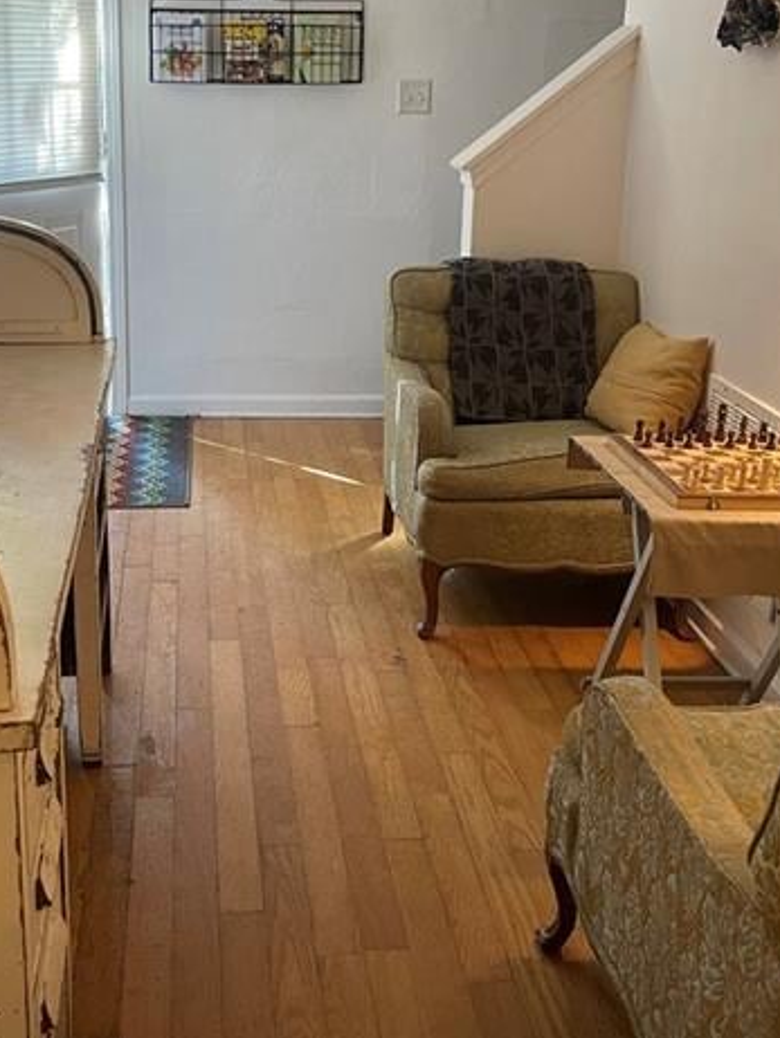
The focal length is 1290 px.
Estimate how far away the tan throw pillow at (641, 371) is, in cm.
331.1
